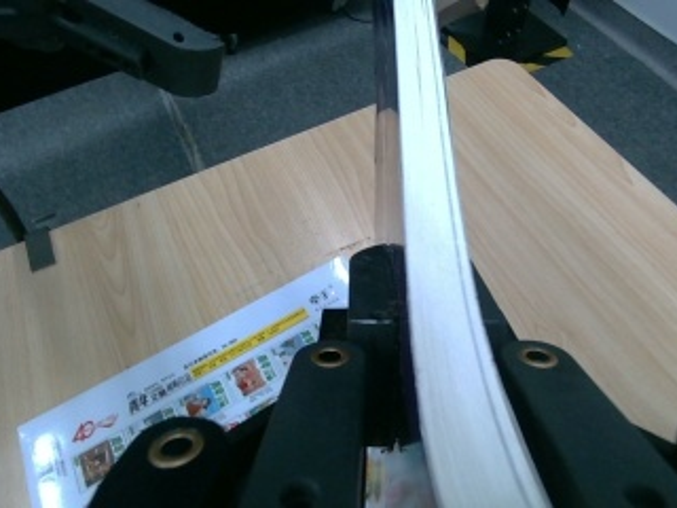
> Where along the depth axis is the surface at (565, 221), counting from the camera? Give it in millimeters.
397 millimeters
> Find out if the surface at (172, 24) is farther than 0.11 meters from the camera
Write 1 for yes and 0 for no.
1
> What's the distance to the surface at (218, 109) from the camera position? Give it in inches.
55.5 inches
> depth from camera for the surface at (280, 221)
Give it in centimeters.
42.1 centimeters
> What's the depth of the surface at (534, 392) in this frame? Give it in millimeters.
61 millimeters
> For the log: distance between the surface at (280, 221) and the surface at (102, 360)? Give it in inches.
7.1 inches
